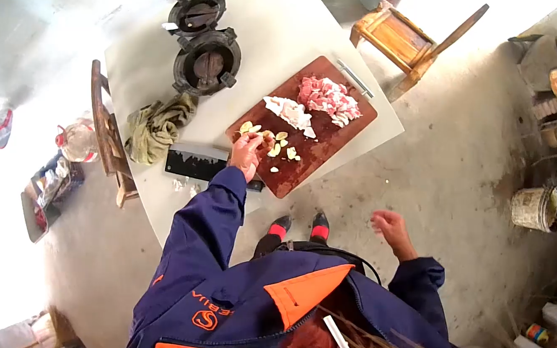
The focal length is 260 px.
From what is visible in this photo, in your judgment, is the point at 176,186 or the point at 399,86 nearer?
the point at 176,186

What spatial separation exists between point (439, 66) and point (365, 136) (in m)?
1.134

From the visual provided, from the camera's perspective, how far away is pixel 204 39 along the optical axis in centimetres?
67.9

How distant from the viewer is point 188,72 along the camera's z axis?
0.702 meters

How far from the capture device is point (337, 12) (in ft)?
4.834

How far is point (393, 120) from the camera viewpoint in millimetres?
668

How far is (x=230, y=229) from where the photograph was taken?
0.472 m

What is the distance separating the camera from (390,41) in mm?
1029

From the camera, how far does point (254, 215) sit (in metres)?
1.400

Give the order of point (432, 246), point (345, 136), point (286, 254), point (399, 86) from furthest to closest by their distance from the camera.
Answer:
point (432, 246)
point (399, 86)
point (345, 136)
point (286, 254)

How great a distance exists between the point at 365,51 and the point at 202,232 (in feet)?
4.788

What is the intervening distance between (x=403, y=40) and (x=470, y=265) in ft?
4.734

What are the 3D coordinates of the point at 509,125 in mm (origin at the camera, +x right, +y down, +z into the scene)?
(1647, -317, 1273)

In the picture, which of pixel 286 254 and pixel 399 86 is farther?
pixel 399 86

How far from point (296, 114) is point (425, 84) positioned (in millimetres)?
1124

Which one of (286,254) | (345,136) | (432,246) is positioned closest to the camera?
(286,254)

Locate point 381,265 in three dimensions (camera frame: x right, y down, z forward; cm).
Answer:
(54.7, 51.0, 127.2)

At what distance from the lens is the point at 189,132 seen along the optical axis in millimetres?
712

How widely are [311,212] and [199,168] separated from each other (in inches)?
30.75

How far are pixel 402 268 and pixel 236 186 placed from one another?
384 mm

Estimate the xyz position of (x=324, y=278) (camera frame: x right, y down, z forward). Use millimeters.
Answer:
(46, 109, 248)

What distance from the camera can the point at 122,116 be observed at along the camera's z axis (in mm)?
741

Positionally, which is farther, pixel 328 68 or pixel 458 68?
pixel 458 68
